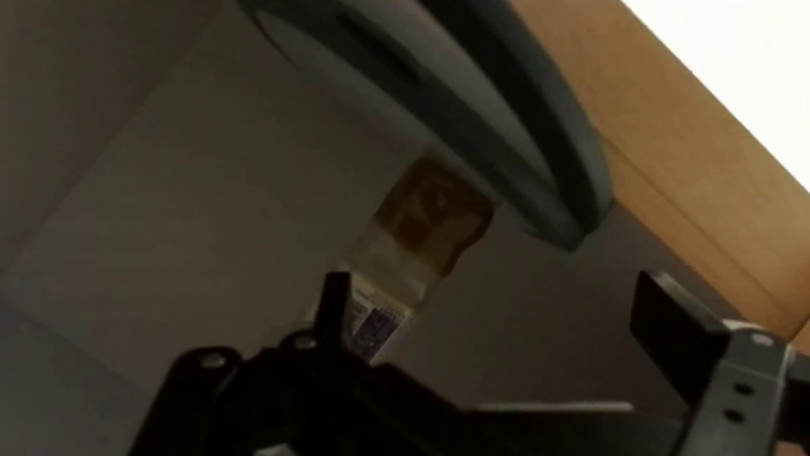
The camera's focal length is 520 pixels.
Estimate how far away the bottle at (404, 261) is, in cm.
33.9
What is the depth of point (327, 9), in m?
0.208
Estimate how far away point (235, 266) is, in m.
0.489
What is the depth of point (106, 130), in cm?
44.2
